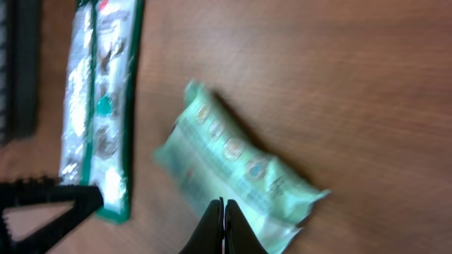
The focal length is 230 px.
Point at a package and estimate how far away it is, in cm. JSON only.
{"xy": [217, 166], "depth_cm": 15.7}
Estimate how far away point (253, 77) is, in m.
0.17
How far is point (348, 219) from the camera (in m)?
0.14
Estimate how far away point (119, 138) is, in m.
0.24
